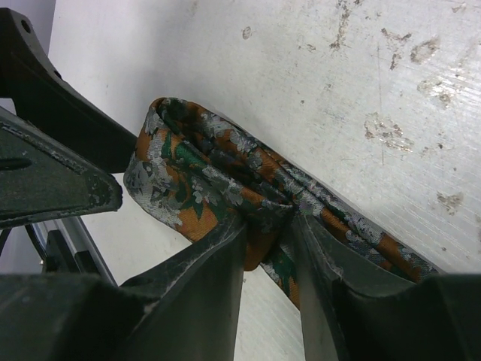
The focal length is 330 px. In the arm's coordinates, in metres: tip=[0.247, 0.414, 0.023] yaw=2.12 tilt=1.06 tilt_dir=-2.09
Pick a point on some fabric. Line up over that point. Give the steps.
Fabric: pixel (205, 176)
Going straight down, the gripper lands at: (270, 220)
Offset right in the picture ≈ -0.020 m
Offset up in the picture ≈ 0.021 m
Picture right, in the arm's axes = (cos(yaw), sin(yaw)) = (cos(2.12), sin(2.12)) = (-0.522, 0.853)
Picture up, in the arm's axes = (-sin(yaw), cos(yaw)) = (-0.853, -0.522)
Move = offset right · picture right + offset up · picture up = -0.020 · (-0.522, 0.853) + 0.021 · (-0.853, -0.522) = (-0.007, -0.028) m
New position = tip + move = (0.247, 0.414) + (-0.007, -0.028) = (0.240, 0.386) m
Length of the move = √((-0.007)² + (-0.028)²) = 0.029 m
Lined up to begin with (within 0.02 m)? 0.029 ≥ 0.02, so no
